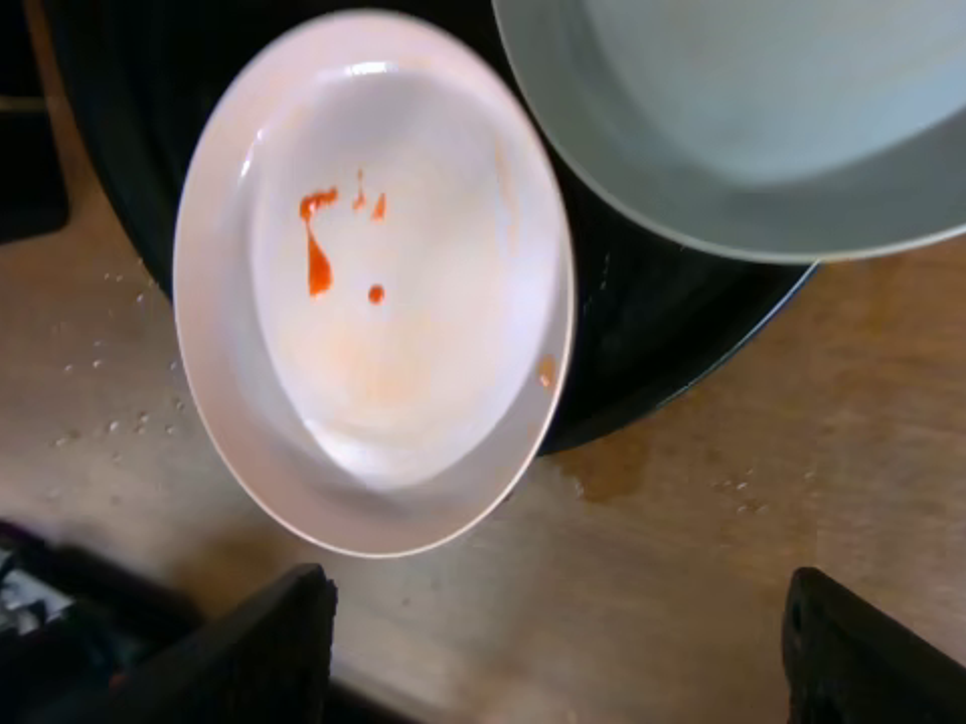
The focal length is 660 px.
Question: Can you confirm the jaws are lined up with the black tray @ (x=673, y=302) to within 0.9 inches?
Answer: No

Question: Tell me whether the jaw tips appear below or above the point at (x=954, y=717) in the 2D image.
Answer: The jaw tips appear above the point at (x=954, y=717) in the 2D image.

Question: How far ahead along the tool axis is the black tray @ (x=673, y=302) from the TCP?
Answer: Something like 4.8 inches.

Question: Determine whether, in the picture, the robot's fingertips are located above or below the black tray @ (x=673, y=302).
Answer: In the picture, the robot's fingertips are below the black tray @ (x=673, y=302).

